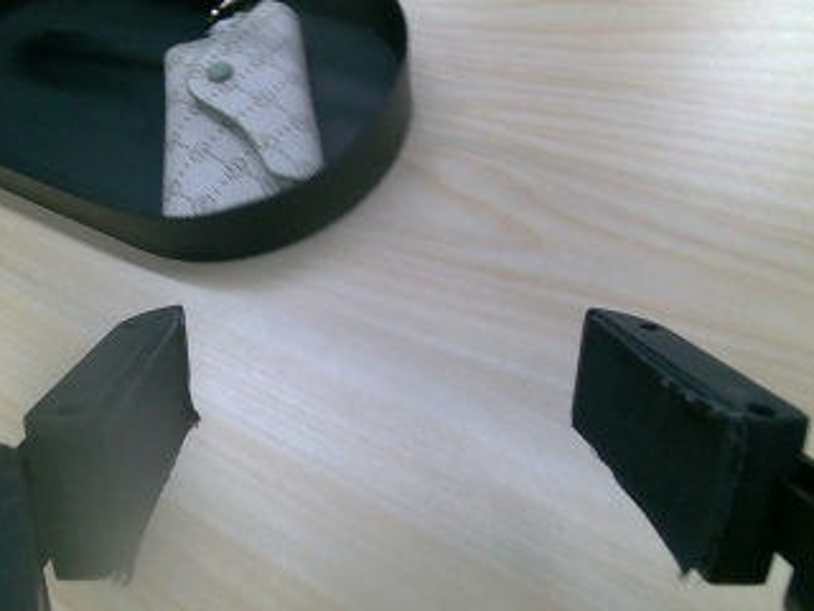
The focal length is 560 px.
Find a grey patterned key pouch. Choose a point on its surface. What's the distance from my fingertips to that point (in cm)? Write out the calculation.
Where the fingertips would meet: at (376, 337), depth ≈ 11.2 cm
Grey patterned key pouch: at (240, 128), depth ≈ 20.6 cm
Forward = object depth - fingertip depth = 20.6 - 11.2 = 9.4 cm
Right of the fingertips ≈ -4.3 cm
Down from the fingertips ≈ -7.2 cm
Distance = sqrt(forward^2 + right^2 + down^2) = sqrt(9.4^2 + (-4.3)^2 + (-7.2)^2) = 12.6 cm
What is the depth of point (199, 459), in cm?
17.7
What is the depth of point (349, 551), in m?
0.156
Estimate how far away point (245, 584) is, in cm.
15.7
